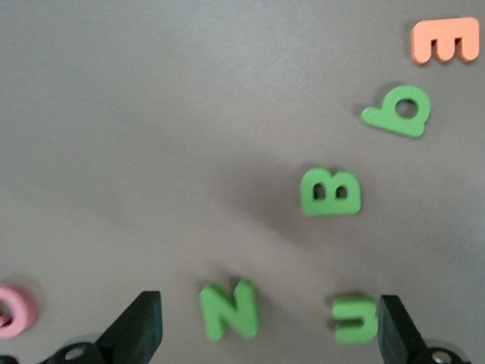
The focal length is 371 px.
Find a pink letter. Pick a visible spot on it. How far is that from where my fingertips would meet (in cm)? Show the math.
Where the fingertips would meet: pixel (270, 312), depth ≈ 16.4 cm
Pink letter: pixel (5, 311), depth ≈ 23.0 cm
Ahead = object depth − fingertip depth = 23.0 − 16.4 = 6.6 cm
Right of the fingertips ≈ -17.1 cm
Down from the fingertips ≈ 2.5 cm
Straight-line distance = √(ahead² + right² + down²) = √(6.6² + (-17.1)² + 2.5²) = 18.5 cm
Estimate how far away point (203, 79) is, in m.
0.203
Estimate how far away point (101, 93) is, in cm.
20.8
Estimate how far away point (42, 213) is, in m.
0.220
